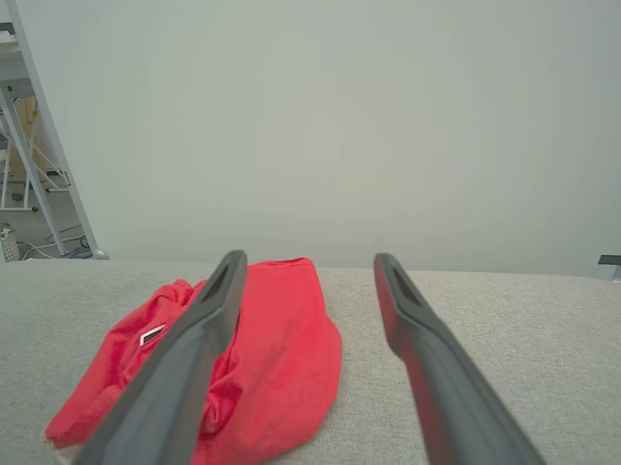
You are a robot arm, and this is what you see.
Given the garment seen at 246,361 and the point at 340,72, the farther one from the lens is the point at 340,72.
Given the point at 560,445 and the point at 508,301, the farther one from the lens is the point at 508,301.
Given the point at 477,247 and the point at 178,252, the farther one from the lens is the point at 178,252.
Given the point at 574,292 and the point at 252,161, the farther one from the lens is the point at 252,161.
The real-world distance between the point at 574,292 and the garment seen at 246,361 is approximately forty-one centimetres.
